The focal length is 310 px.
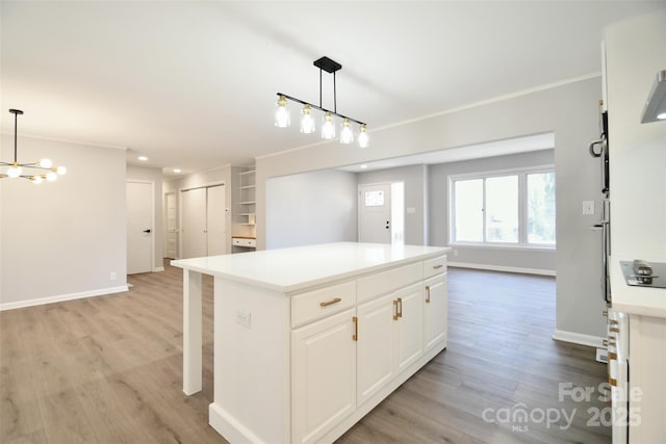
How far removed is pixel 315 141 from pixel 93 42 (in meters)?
3.04

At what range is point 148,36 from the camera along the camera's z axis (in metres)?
2.00

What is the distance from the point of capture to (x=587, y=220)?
2676mm

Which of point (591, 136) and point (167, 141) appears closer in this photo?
point (591, 136)

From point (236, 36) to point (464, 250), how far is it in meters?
6.26

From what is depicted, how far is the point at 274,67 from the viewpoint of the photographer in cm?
242

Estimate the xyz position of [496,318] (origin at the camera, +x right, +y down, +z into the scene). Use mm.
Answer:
(1854, 1095, 3490)

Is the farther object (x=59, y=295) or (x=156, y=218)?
(x=156, y=218)

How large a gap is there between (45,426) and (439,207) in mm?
6913

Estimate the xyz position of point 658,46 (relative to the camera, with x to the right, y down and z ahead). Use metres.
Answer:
(1.93, -1.04, 1.83)

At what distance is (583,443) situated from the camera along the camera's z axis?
1.59 meters

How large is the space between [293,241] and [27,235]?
4.14 meters

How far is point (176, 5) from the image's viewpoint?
172cm

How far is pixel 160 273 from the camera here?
21.6 feet

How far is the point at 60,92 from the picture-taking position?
2818mm

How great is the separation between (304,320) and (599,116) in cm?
282

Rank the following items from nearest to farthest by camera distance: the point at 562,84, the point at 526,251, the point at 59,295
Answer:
the point at 562,84
the point at 59,295
the point at 526,251

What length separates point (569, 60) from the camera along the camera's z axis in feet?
7.85

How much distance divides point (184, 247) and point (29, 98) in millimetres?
5782

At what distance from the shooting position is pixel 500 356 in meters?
2.58

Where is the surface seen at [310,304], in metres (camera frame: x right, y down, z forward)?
(-0.11, 0.39, 1.46)

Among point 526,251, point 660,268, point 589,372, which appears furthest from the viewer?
point 526,251
